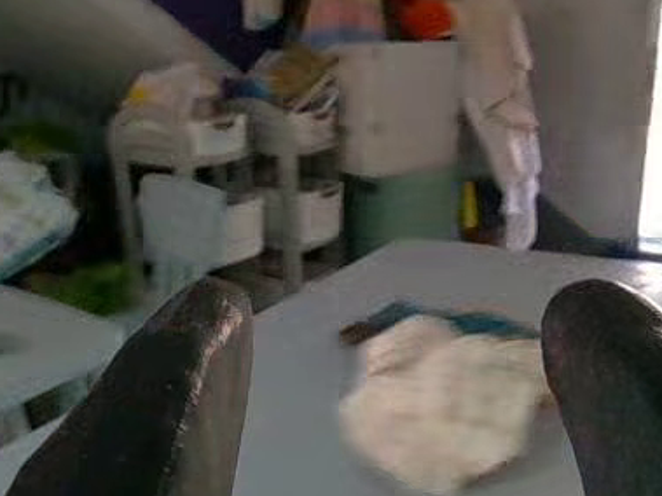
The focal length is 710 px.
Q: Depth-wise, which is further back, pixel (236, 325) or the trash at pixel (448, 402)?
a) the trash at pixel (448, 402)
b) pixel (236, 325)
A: a
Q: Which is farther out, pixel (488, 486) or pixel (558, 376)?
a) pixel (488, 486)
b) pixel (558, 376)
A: a
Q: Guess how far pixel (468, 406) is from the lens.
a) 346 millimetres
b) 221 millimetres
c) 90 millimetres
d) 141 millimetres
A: a
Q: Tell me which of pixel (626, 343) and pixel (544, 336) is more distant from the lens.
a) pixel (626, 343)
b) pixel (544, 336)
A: b
